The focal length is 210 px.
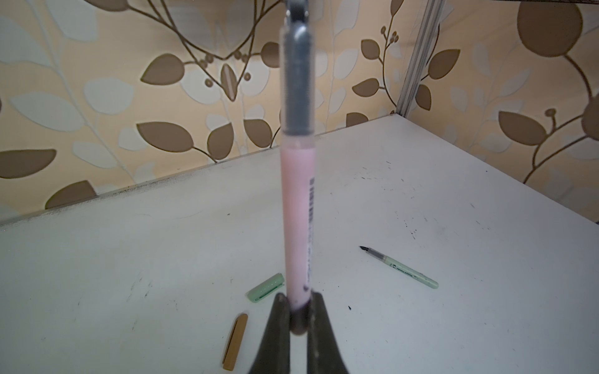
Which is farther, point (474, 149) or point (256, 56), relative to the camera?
point (474, 149)

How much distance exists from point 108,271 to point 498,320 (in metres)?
0.600

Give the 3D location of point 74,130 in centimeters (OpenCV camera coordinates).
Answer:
(-44.8, -10.4, 41.6)

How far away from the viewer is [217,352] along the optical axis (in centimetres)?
27.0

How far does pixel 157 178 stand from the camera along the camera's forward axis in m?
0.540

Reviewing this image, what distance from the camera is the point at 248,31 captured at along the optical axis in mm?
449

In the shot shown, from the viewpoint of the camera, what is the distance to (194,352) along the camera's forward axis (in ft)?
0.885

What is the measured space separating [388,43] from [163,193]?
28.33 inches

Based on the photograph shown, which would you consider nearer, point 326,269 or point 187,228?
point 326,269

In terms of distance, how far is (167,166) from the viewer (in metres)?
0.534

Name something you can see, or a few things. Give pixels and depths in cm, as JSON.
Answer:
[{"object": "brown cap", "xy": [236, 340], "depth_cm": 27.1}]

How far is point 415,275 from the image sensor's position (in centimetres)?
33.0

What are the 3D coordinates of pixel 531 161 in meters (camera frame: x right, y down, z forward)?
(0.572, -0.058, 0.513)

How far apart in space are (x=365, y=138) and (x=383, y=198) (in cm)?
24.2

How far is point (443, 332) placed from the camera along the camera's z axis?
28.2cm

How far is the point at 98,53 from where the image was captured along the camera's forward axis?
370 millimetres

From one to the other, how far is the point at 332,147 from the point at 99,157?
21.92 inches

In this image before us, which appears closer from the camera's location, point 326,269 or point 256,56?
point 326,269
